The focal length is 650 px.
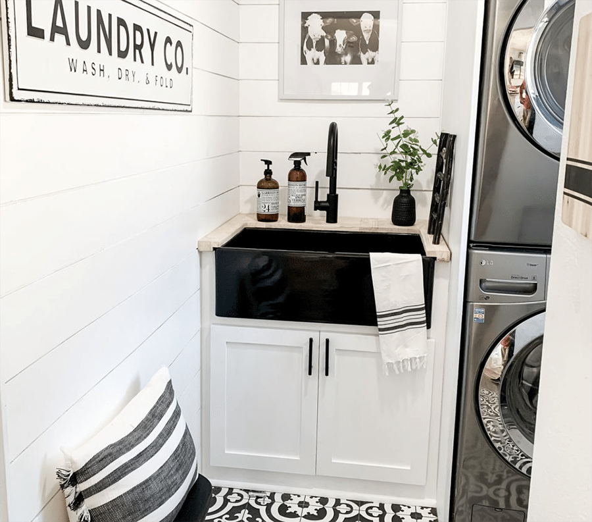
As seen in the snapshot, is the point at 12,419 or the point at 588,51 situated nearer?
the point at 588,51

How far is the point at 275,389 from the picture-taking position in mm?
2400

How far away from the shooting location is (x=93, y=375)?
1553mm

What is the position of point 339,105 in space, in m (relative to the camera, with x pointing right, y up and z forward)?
(0.19, 0.67, 2.81)

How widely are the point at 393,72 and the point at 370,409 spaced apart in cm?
138

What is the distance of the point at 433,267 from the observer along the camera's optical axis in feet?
7.30

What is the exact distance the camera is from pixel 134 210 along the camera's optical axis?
1.74 m

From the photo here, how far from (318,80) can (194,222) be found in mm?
934

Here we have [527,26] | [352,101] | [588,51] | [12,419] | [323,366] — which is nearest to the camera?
[588,51]

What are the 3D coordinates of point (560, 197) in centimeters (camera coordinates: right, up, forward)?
(36, 9, 89)

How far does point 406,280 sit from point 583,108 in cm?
146

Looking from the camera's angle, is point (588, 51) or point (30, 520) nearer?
point (588, 51)

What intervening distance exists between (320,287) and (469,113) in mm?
758

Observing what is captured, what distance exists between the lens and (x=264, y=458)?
2.46m

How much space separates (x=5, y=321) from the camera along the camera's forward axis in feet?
3.88

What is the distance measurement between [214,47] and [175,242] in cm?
83

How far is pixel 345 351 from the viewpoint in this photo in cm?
234

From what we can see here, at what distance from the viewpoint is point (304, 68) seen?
278 centimetres

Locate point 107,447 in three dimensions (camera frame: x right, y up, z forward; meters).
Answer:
(-0.42, -0.41, 1.45)

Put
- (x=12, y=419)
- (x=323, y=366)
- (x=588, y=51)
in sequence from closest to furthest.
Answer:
(x=588, y=51), (x=12, y=419), (x=323, y=366)

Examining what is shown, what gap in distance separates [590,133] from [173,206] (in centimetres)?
148

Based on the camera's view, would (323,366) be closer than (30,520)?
No

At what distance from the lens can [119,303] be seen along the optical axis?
1.67 m
